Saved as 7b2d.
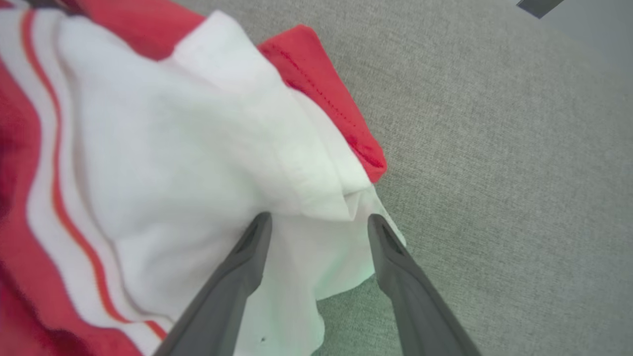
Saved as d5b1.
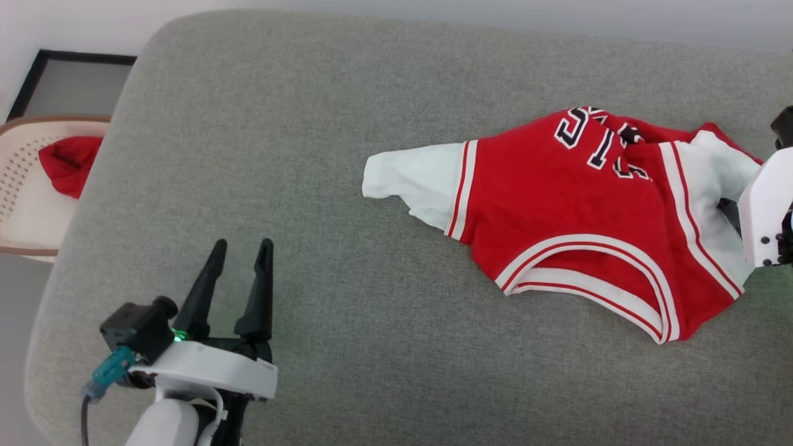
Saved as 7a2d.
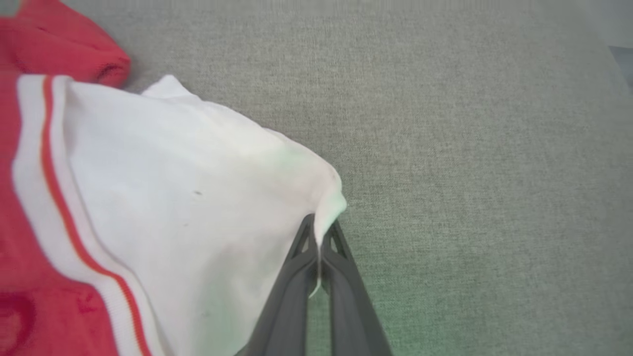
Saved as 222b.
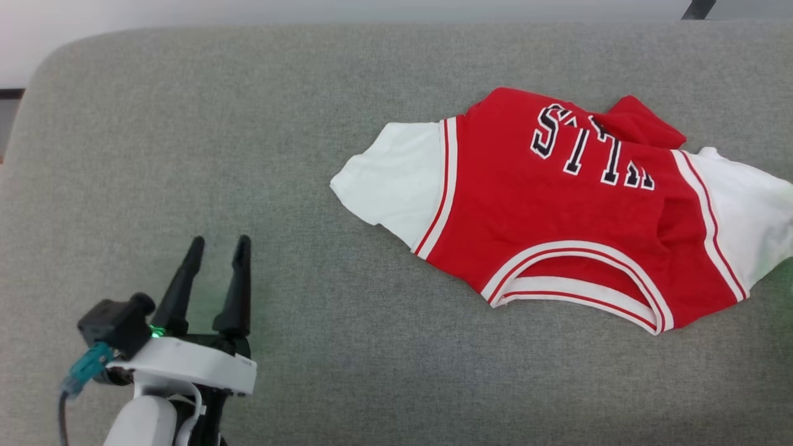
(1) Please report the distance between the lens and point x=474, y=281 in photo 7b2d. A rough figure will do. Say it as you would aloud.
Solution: twelve centimetres
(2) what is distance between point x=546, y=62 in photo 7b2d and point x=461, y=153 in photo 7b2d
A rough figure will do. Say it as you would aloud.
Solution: ten centimetres
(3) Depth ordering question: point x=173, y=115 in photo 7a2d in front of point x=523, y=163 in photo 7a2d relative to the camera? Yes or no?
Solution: yes
